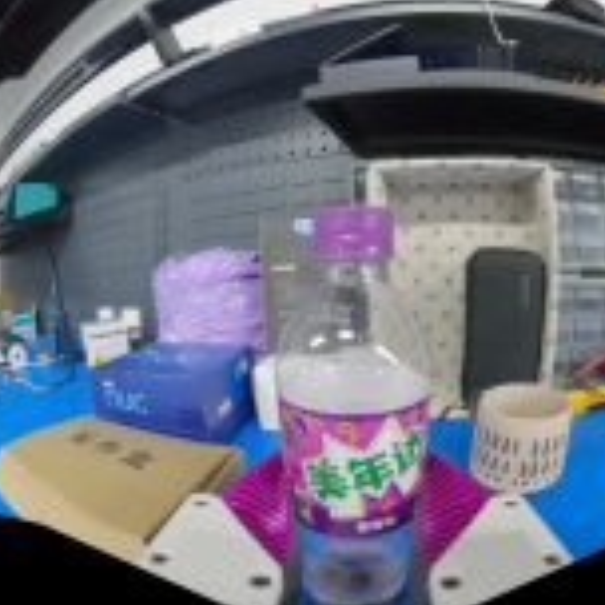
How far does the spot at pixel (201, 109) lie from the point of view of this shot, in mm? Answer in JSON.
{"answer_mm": 854}
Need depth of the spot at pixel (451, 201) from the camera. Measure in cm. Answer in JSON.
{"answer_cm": 47.7}
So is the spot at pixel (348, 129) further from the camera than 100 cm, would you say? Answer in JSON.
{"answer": false}
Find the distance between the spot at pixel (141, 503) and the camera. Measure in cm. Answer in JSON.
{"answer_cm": 23.5}
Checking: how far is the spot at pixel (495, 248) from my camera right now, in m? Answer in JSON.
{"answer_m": 0.404}
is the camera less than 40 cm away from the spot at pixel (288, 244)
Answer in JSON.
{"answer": false}
